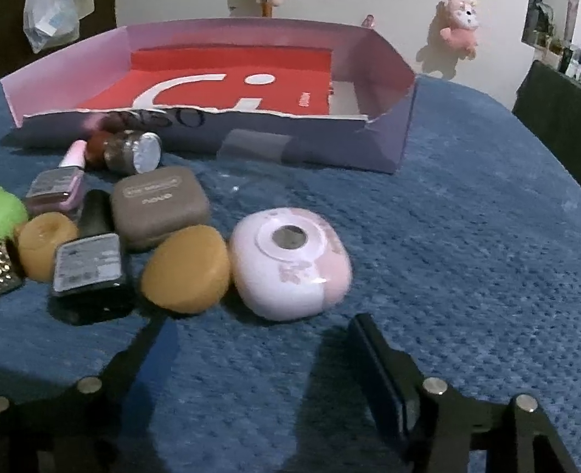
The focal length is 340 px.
depth of the spot at <44, 272> (centimeters)	12.7
the pink round case z distance from camera (centimeters)	12.3
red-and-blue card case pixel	not in frame
depth reading for the orange puck located at <186, 267> (centimeters)	11.8
the spot at <484, 399> z distance from camera (centimeters)	10.6
brown case position in the image	<159, 207>
